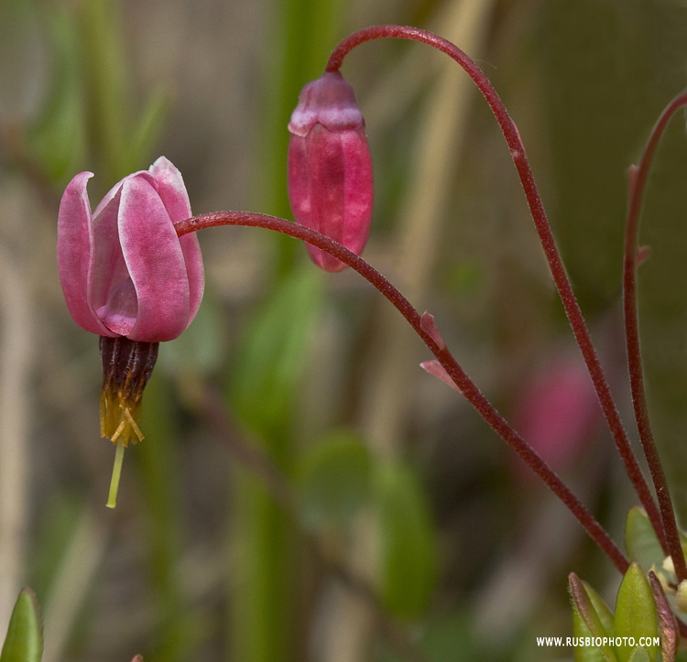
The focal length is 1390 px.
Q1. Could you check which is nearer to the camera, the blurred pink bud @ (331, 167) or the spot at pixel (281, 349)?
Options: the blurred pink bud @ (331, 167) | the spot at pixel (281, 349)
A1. the blurred pink bud @ (331, 167)

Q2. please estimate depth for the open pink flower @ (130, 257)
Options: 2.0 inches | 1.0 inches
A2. 2.0 inches

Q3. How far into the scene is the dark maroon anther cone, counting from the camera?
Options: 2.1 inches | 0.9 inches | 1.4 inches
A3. 2.1 inches

